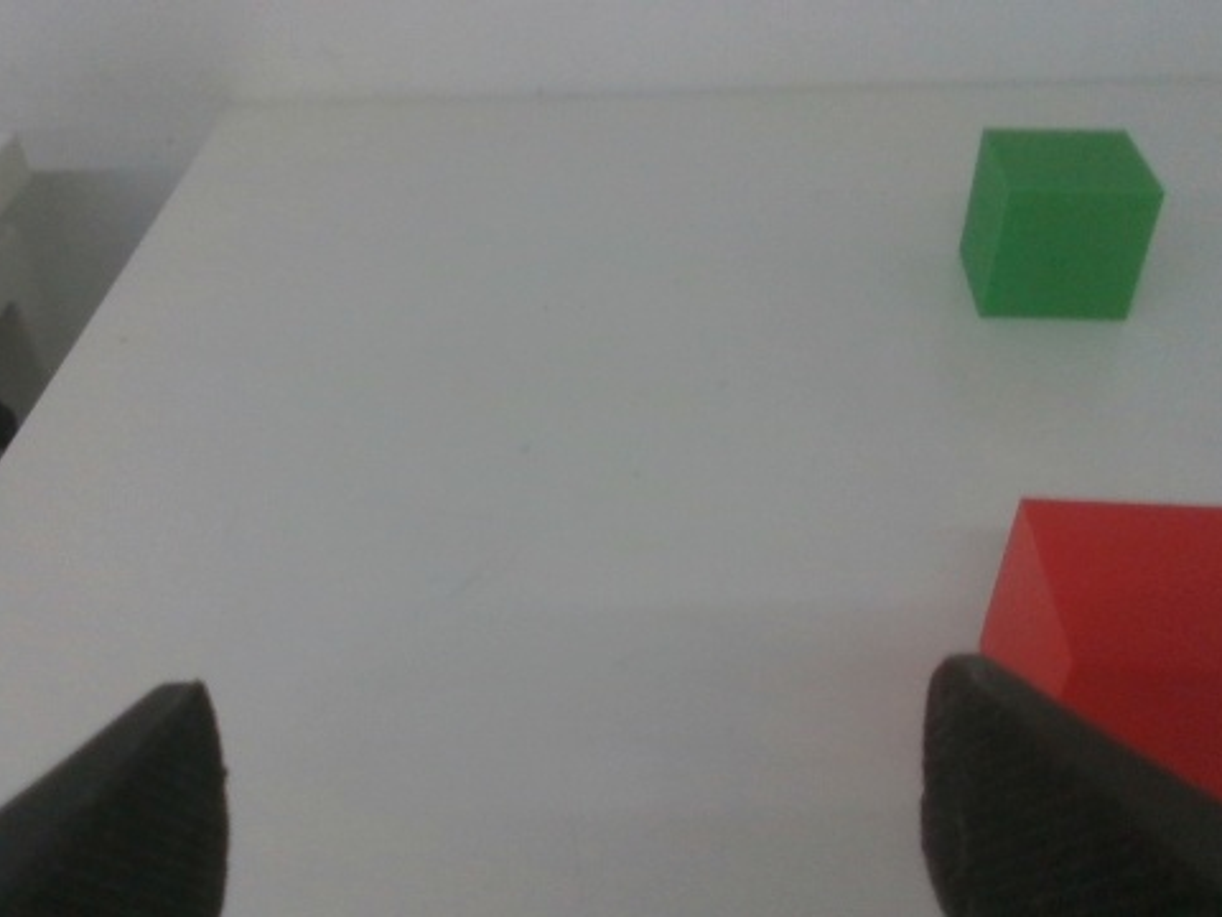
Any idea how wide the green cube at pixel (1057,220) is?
62 mm

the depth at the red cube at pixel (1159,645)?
222 mm

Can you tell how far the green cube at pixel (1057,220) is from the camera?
389 mm

